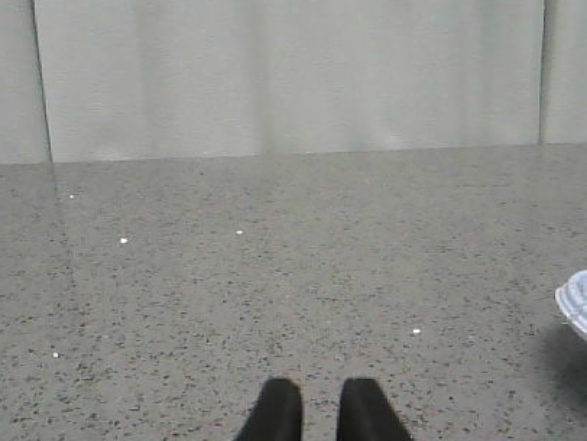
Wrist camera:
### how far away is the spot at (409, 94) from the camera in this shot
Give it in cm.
Roughly 63.8 cm.

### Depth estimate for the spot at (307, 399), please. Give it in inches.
Depth: 11.3 in.

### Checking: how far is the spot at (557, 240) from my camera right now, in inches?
Around 17.1 in.

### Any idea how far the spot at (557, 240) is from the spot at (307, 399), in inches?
It's about 8.8 in.

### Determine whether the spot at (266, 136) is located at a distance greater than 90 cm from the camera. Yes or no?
no

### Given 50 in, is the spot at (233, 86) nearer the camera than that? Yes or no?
yes

